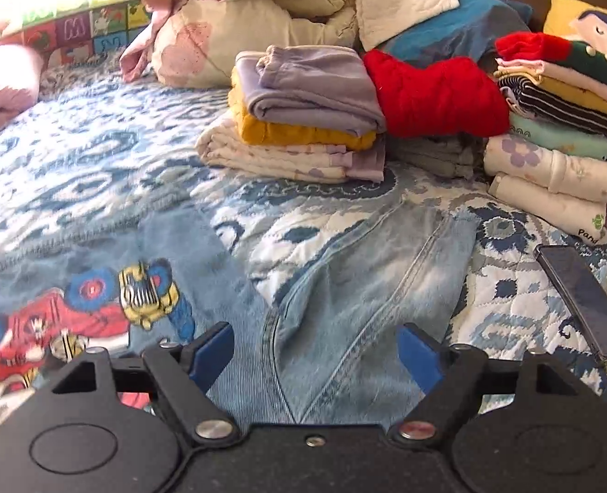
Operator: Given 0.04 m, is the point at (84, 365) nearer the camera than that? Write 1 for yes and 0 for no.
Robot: 0
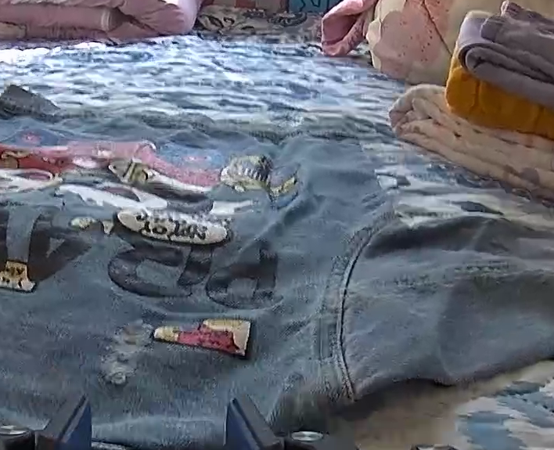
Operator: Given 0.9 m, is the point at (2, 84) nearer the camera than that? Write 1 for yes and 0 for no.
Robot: 1
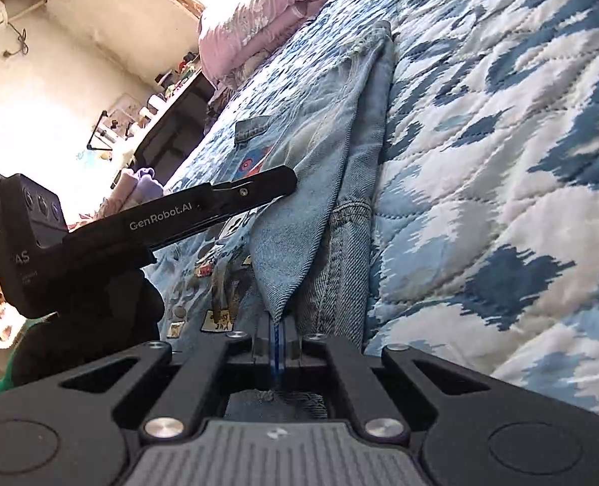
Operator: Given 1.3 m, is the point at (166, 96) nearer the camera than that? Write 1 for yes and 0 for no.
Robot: 0
